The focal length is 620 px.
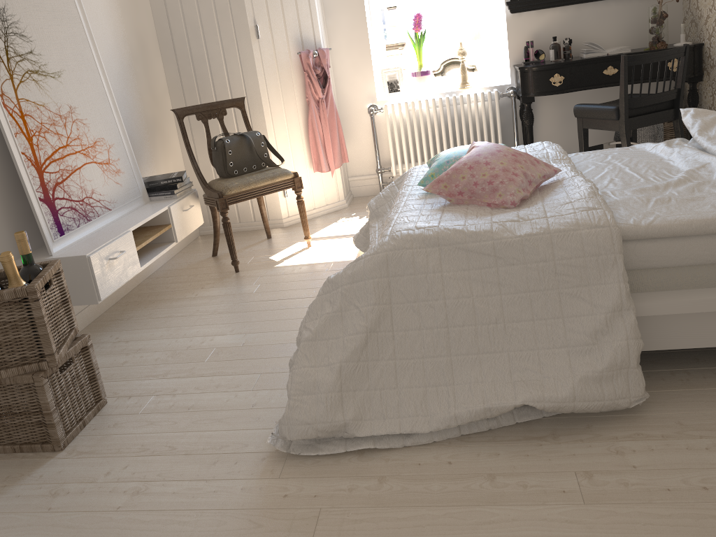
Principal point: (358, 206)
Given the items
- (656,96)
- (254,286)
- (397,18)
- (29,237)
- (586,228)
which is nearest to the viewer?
(586,228)

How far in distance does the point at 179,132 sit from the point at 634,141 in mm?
2888

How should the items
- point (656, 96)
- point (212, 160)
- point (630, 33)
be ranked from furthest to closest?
point (630, 33), point (212, 160), point (656, 96)

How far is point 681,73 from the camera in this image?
3385 millimetres

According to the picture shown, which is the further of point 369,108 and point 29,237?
point 369,108

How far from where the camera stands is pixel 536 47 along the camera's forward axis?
4.23m

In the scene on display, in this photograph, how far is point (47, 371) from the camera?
6.20 ft

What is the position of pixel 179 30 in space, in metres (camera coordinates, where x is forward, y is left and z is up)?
(3.89, 1.13, 1.11)

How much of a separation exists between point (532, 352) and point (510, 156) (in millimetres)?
713

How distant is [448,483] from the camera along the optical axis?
155 cm

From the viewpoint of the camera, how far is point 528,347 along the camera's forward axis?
1.75 meters

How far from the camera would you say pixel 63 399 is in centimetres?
197

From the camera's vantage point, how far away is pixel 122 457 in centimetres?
185

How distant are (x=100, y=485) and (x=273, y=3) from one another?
118 inches

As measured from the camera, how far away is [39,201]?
2.49 m

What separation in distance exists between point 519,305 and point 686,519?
25.2 inches

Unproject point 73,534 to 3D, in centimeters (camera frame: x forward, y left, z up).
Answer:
(155, 72, -83)

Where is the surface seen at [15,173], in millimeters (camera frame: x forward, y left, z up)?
(2549, 1417, 138)

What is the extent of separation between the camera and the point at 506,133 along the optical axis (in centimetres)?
441

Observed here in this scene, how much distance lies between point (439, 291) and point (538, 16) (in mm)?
2975

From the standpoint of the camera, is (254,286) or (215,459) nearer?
(215,459)

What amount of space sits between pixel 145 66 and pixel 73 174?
121 cm

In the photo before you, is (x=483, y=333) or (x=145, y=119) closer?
(x=483, y=333)
